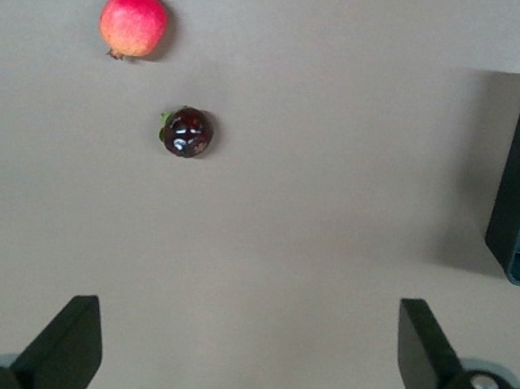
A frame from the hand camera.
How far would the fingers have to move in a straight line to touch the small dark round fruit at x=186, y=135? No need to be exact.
44 centimeters.
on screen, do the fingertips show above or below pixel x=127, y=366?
Above.
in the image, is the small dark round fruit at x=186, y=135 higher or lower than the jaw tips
Higher.
